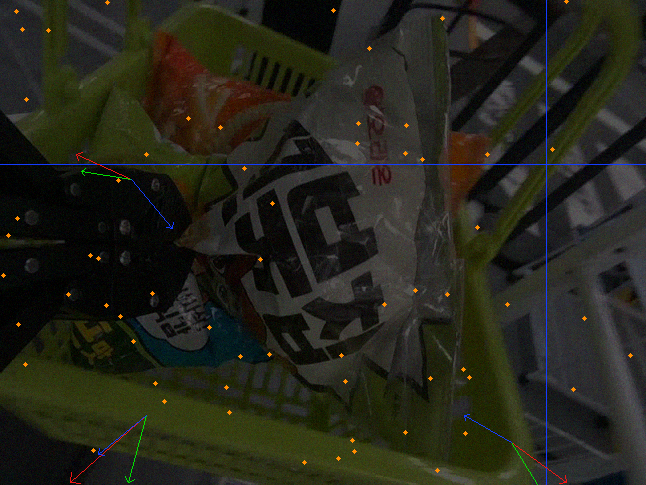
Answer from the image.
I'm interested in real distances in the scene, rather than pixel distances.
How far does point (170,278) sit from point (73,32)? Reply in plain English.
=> The distance is about 1657 millimetres.
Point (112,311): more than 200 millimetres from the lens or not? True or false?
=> false
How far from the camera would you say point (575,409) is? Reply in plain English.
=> Estimated at 1499 millimetres.
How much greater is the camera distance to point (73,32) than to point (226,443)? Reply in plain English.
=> Approximately 1247 millimetres.
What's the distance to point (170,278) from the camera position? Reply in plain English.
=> It's about 155 millimetres away.
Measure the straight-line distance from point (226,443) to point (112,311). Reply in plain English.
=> 58 millimetres or so.
